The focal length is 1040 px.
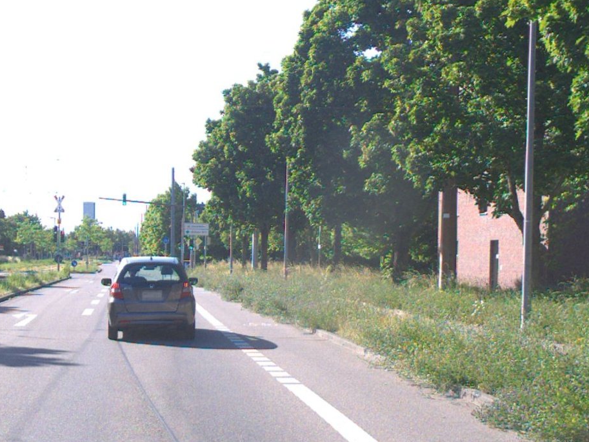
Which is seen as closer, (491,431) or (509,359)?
(491,431)

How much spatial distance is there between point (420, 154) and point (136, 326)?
9150 mm

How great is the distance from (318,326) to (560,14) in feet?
29.1

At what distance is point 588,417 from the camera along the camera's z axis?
8.80m

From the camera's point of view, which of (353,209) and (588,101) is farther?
(353,209)

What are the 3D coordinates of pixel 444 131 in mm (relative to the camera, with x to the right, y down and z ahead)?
(3374, -1914, 24074)

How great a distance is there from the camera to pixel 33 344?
17.8 metres

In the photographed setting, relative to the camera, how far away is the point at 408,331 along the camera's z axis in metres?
15.6

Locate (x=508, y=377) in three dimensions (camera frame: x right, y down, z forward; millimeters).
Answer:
(2235, 1565, 11139)

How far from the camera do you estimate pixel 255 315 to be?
26.7 meters

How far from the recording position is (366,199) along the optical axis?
37491 mm

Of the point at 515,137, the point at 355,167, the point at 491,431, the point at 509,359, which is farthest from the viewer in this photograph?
the point at 355,167

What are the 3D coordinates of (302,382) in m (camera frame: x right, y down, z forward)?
(0.10, 1.92, 13.01)

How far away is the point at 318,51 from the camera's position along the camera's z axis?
35024 millimetres

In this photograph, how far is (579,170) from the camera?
2566 centimetres

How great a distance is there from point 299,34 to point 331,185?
5.37 metres

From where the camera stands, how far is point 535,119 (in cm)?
2459

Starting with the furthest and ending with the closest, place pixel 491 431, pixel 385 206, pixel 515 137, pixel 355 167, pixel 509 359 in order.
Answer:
1. pixel 385 206
2. pixel 355 167
3. pixel 515 137
4. pixel 509 359
5. pixel 491 431

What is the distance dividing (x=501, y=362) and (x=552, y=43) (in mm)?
5557

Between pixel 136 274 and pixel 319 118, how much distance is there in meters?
18.2

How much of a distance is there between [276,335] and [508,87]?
8493 mm

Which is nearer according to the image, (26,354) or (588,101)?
(588,101)

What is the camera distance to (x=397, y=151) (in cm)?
2709
